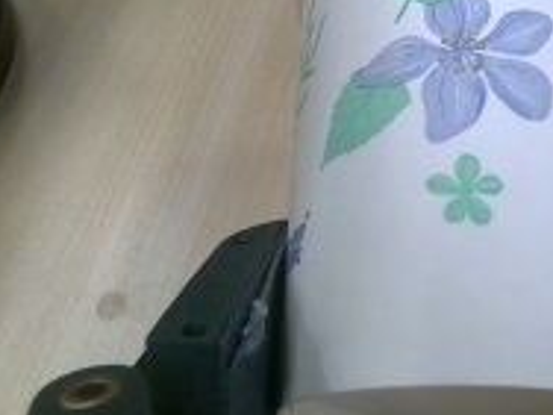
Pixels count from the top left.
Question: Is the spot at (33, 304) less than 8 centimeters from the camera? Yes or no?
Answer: No.

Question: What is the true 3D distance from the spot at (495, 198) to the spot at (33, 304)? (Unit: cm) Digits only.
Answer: 11.7

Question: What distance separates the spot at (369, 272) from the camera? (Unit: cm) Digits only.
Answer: 6.9

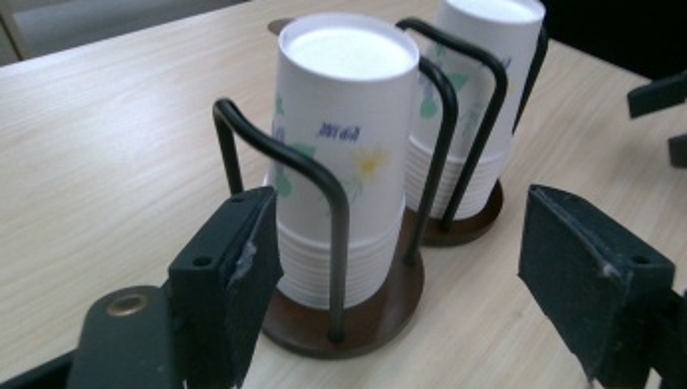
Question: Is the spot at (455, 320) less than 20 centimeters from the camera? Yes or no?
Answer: No.

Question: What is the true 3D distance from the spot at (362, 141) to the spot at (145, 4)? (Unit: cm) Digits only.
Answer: 190.5

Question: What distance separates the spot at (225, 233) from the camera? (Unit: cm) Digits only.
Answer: 8.0

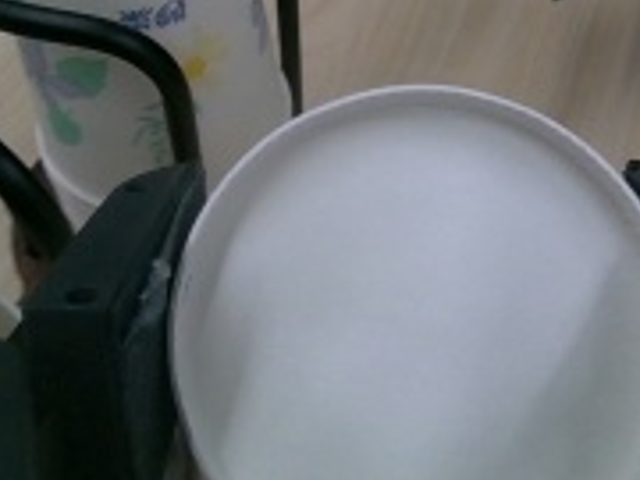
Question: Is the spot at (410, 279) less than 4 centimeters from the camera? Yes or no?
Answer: No.

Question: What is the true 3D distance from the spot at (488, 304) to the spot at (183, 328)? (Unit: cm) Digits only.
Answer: 3.1

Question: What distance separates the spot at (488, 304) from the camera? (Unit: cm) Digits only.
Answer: 7.8

